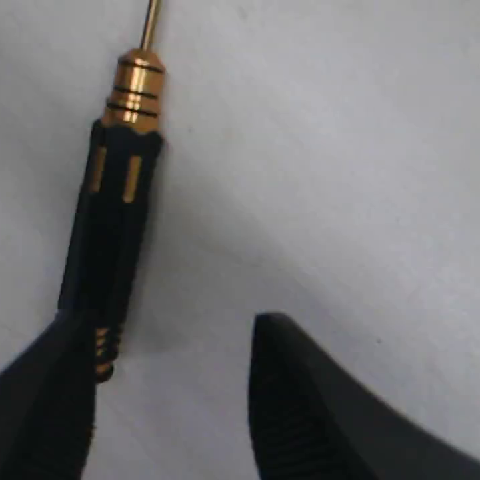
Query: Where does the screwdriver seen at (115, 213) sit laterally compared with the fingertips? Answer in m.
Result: left: 0.014 m
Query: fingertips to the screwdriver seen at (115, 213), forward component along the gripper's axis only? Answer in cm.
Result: 3.4 cm
